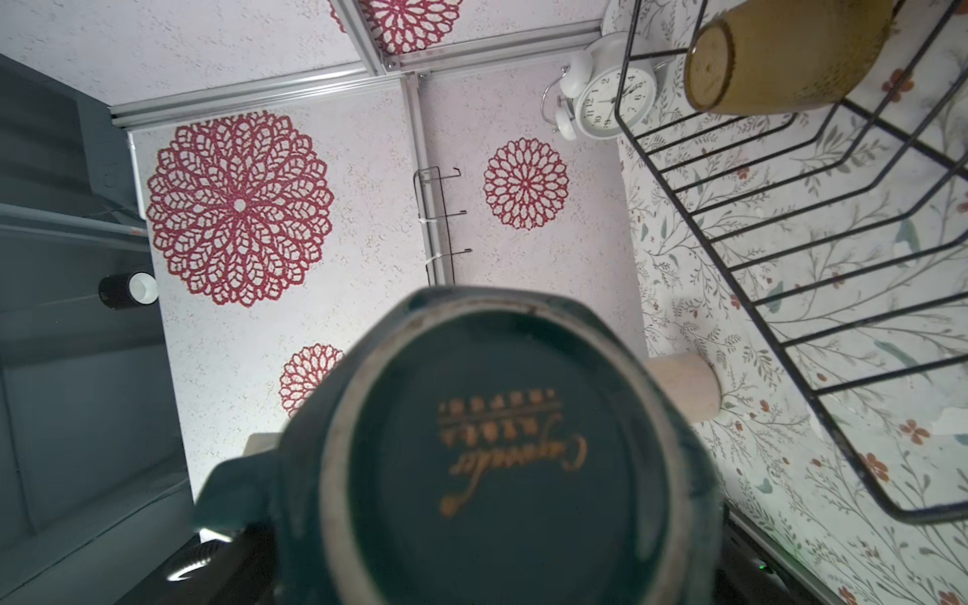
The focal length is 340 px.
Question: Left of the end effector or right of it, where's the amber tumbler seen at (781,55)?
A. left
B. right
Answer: B.

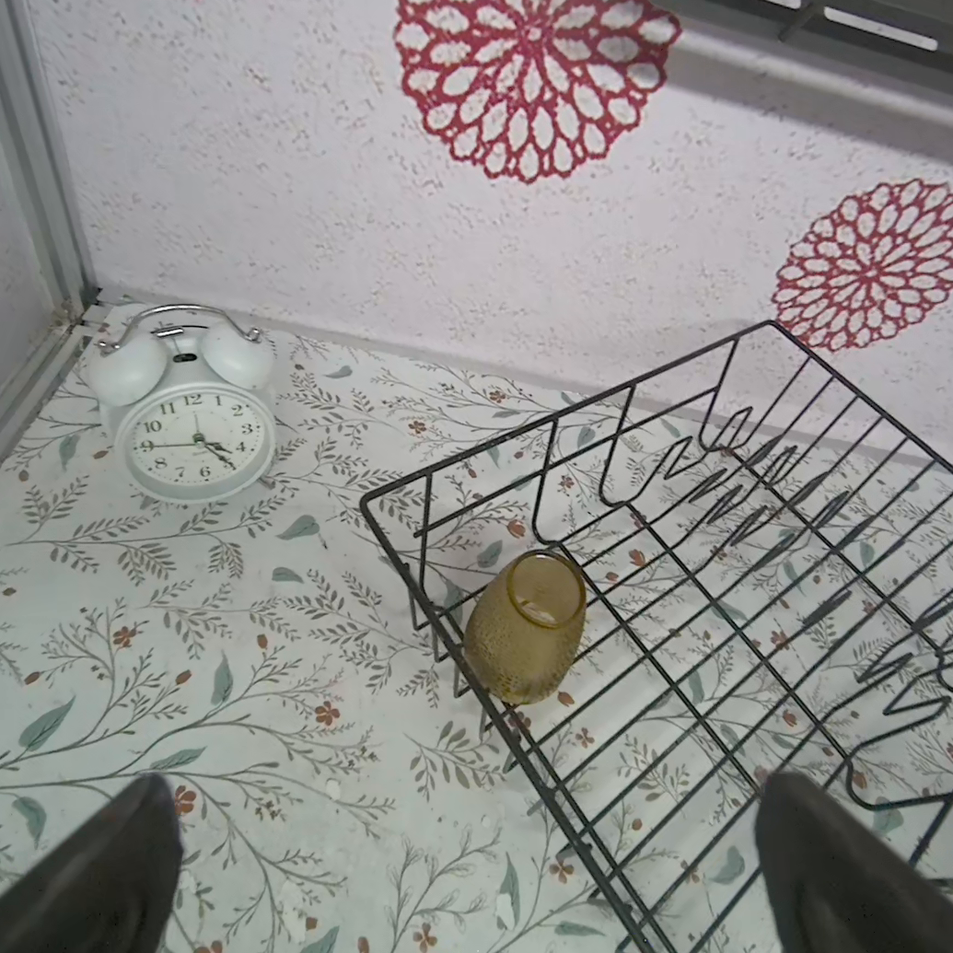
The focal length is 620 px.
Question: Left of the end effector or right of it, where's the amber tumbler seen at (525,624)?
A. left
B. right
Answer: B.

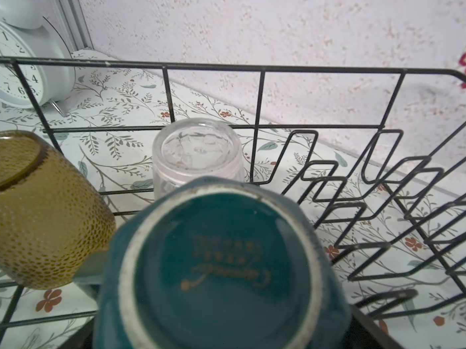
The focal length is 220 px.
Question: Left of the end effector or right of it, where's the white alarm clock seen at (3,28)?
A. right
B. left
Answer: B.

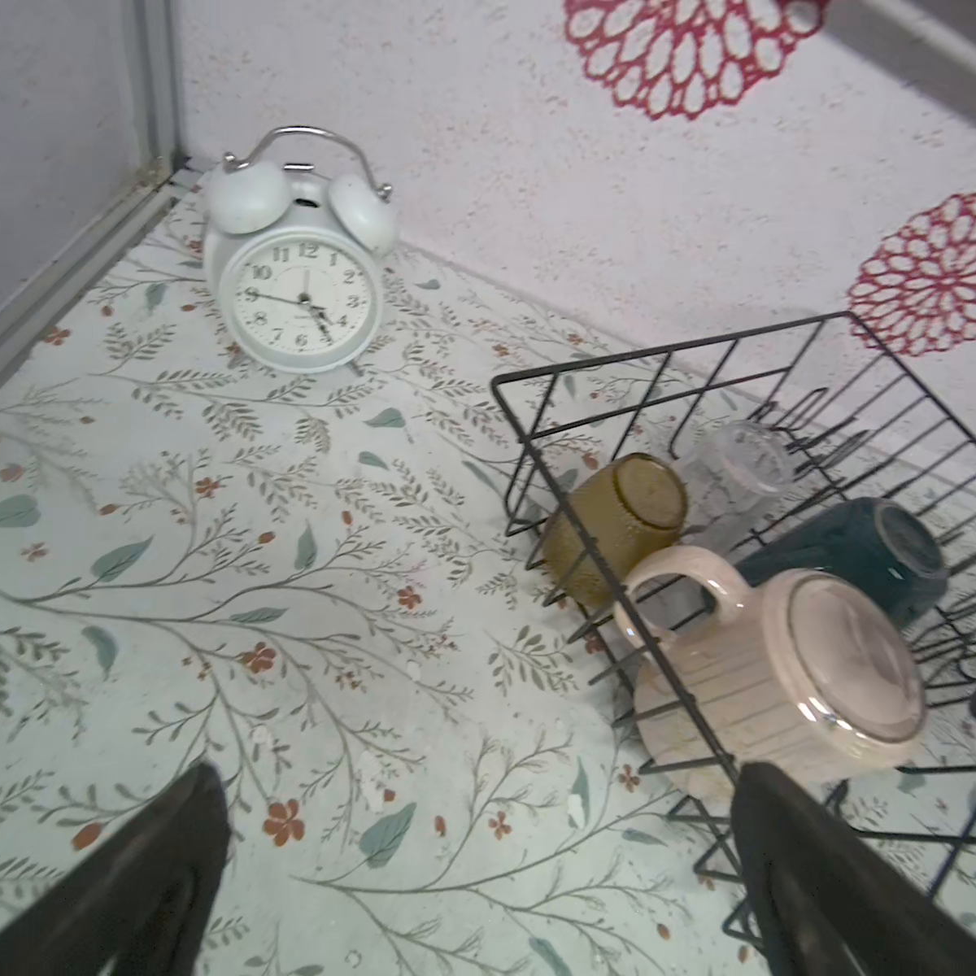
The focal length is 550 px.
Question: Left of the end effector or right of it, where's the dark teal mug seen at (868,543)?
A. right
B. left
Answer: A.

